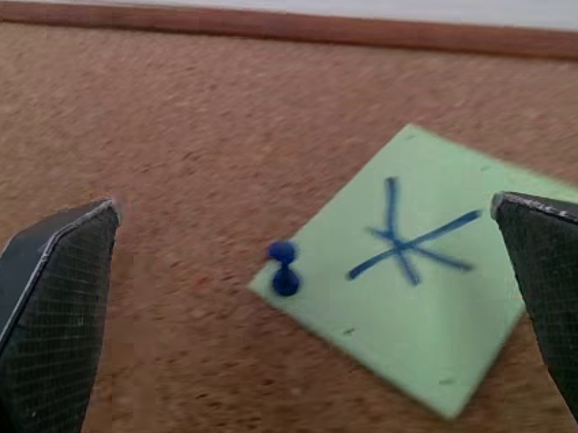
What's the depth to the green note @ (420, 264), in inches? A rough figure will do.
5 inches

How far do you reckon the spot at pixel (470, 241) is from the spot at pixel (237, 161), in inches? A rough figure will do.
3 inches

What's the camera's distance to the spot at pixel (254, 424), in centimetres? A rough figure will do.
11 centimetres

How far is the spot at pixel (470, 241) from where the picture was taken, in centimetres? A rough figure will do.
14 centimetres

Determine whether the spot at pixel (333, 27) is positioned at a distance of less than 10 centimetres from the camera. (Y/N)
N

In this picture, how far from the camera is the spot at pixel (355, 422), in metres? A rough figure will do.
0.11 metres

